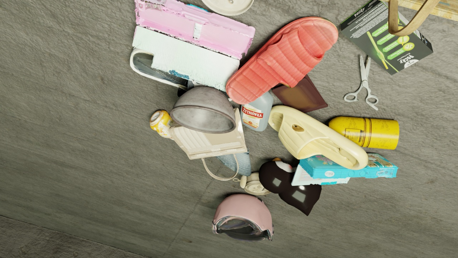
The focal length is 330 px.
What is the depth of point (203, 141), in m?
0.827
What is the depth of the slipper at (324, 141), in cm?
76.8
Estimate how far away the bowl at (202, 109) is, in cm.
72.0
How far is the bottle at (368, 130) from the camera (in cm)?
77.7
